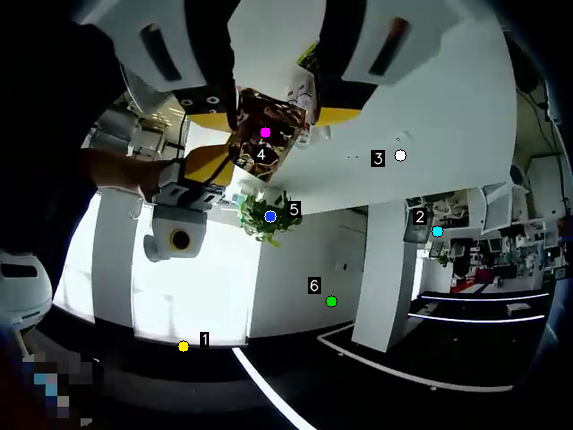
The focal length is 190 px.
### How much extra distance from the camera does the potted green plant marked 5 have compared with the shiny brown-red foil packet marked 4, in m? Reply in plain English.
From the camera, the potted green plant marked 5 is more distant than the shiny brown-red foil packet marked 4 by 1.01 metres.

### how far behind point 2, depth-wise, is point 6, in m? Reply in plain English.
The front-to-back separation from point 2 back to point 6 is 1.51 metres.

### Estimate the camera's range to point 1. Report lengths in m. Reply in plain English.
In this image, the depth of point 1 is roughly 1.87 metres.

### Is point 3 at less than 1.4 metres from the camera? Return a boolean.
true

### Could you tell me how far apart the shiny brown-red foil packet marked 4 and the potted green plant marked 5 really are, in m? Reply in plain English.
Straight-line distance, the shiny brown-red foil packet marked 4 to the potted green plant marked 5: 1.02 metres.

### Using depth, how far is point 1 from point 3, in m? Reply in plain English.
A string stretched from point 1 to point 3 would measure 3.03 metres.

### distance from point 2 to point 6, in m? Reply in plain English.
From point 2 to point 6 it is 2.33 metres.

